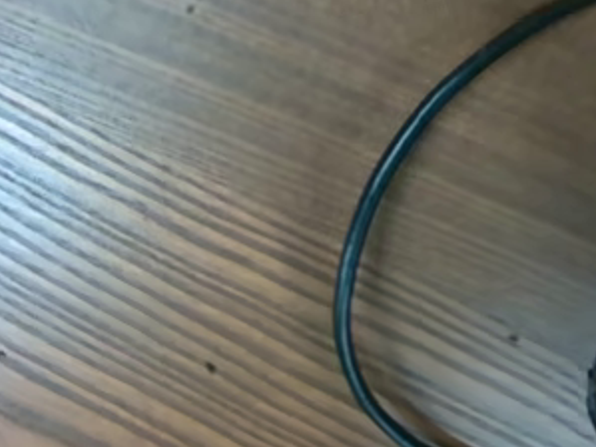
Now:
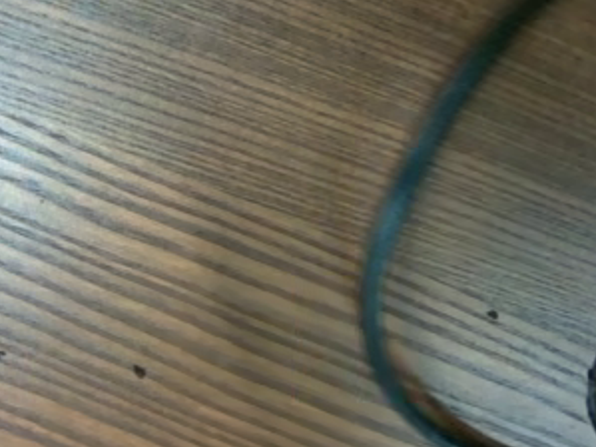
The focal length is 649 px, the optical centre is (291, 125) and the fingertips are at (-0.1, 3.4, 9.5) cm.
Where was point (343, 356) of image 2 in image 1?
[384, 366]
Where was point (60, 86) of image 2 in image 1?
[169, 128]
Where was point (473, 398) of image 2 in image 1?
[494, 411]
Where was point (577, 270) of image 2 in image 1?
[583, 304]
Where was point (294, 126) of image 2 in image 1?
[352, 170]
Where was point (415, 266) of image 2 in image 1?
[445, 291]
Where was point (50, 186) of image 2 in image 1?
[154, 207]
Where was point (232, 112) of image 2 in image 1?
[303, 156]
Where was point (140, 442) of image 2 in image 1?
[205, 430]
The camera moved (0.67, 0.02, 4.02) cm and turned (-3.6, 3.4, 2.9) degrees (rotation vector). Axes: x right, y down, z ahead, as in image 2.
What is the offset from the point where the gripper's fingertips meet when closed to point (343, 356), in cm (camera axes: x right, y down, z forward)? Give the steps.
Match in image 1: (384, 366)
Lens distortion: small
Without the rotation = (384, 366) rotated by (3.6, -3.4, -2.9) degrees = (354, 315)
Shift in y = 315 - 356 = -41 px
Pixels from centre = 315 - 125 = 190 px
Depth = (focal length × move down - pixels from centre × move ahead) / shift = (649 × 0.02 - 190 × 4.02) / (-41) = (12.98 - 763.8) / (-41) = -750.82 / (-41) = 18.3 cm
Right of the camera = (x - centre x) × depth / focal length = (343 - 291) × 18.3 / 649 = 1.5 cm
Down from the camera = (y - centre y) × depth / focal length = (356 - 125) × 18.3 / 649 = 6.5 cm
Offset = (right, down, depth) - fingertips = (1.5, 6.5, 18.3) - (-0.1, 3.4, 9.5) = (1.6, 3.1, 8.8) cm
Between the fingers? no
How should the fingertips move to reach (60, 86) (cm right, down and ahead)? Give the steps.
Match in image 1: (169, 128)
Lens distortion: small
Without the rotation = (169, 128) rotated by (3.6, -3.4, -2.9) degrees = (128, 94)
Shift in x = 128 - 60 = 68 px
Pixels from centre = 128 - 291 = -163 px
Depth = (focal length × move right - pixels from centre × move ahead) / shift = (649 × 0.67 - (-163) × 4.02) / 68 = (434.83 - (-655.26)) / 68 = 1090.09 / 68 = 16.0 cm
Right of the camera = (x - centre x) × depth / focal length = (60 - 291) × 16.0 / 649 = -5.7 cm
Down from the camera = (y - centre y) × depth / focal length = (86 - 125) × 16.0 / 649 = -1.0 cm
Offset = (right, down, depth) - fingertips = (-5.7, -1.0, 16.0) - (-0.1, 3.4, 9.5) = (-5.6, -4.4, 6.5) cm
Between the fingers? no
